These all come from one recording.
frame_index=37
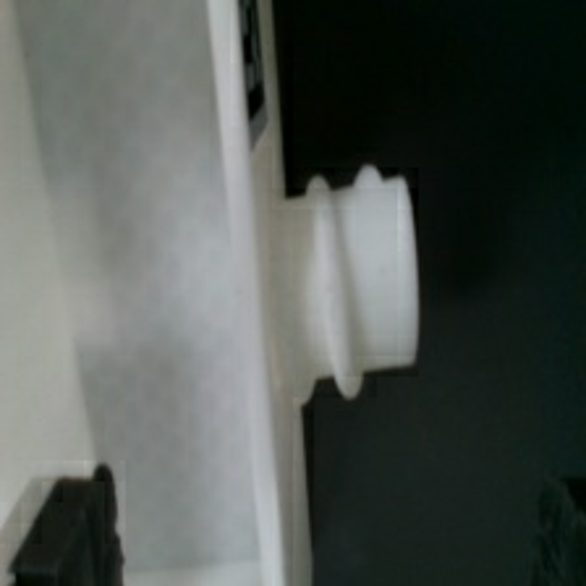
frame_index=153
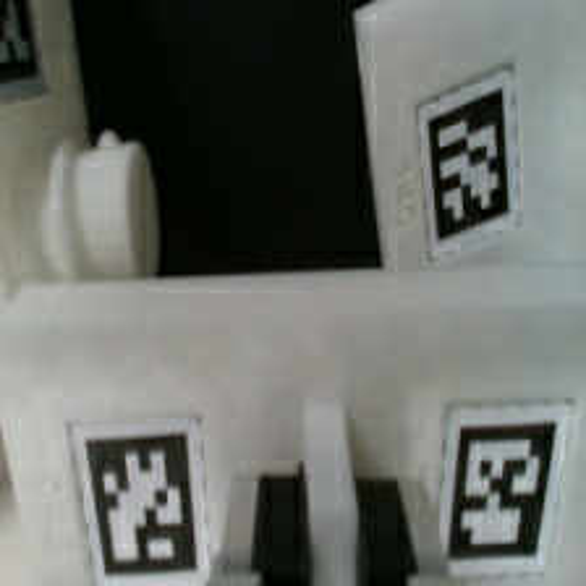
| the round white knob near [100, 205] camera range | 9 centimeters. |
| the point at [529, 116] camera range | 11 centimeters. |
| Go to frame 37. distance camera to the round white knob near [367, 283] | 7 centimeters. |
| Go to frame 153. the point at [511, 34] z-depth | 11 centimeters. |
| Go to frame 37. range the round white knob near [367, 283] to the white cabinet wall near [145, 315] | 7 centimeters. |
